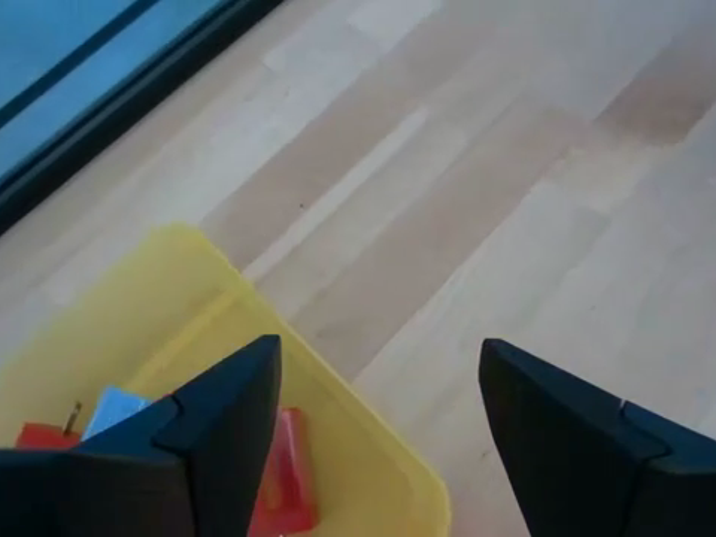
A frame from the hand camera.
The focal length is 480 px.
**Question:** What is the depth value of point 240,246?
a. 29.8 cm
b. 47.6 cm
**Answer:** a

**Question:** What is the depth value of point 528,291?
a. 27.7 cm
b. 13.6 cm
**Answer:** a

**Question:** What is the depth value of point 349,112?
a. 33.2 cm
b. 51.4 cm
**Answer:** a

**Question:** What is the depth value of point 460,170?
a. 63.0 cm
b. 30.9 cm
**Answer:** b

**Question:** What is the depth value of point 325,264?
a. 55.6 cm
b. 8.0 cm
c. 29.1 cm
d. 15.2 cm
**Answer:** c

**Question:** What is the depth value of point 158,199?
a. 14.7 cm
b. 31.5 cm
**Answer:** b

